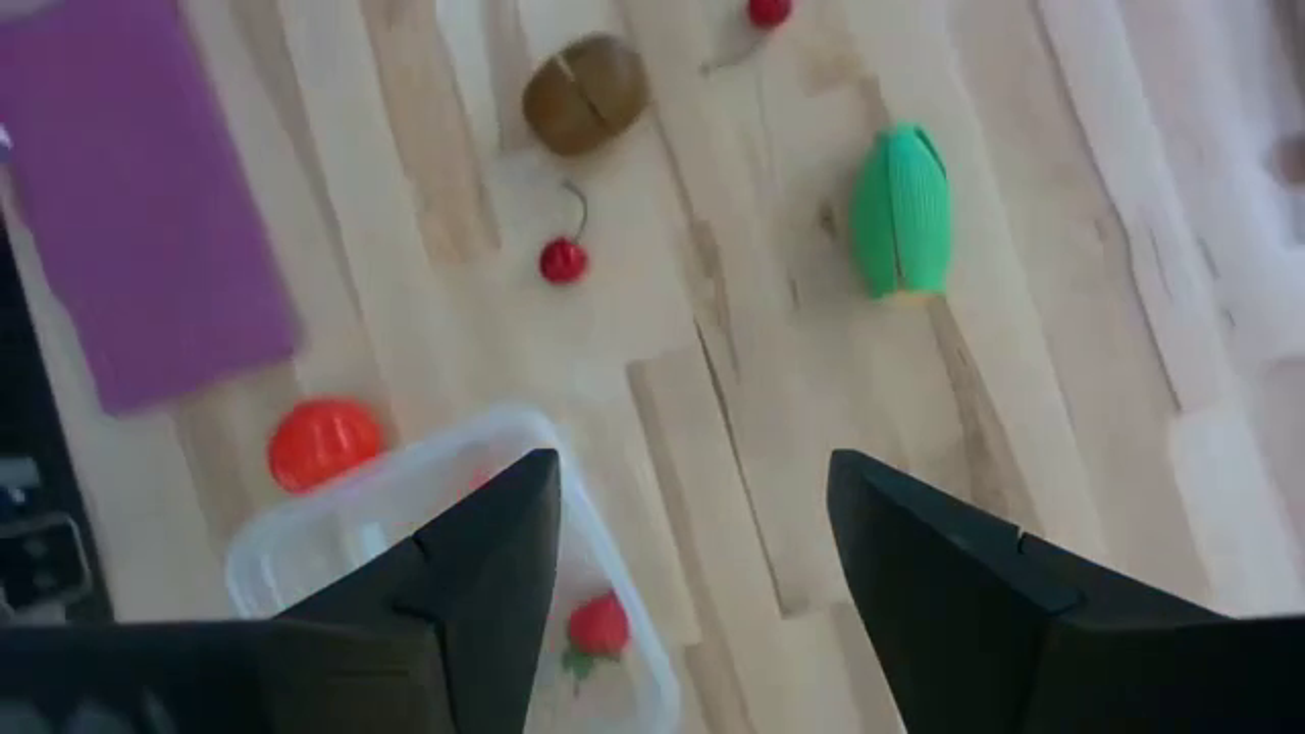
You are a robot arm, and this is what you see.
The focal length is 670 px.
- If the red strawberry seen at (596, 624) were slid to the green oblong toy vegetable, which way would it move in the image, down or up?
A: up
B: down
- A: up
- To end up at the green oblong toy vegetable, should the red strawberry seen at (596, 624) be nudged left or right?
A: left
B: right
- B: right
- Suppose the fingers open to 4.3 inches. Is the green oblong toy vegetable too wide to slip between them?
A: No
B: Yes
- A: No
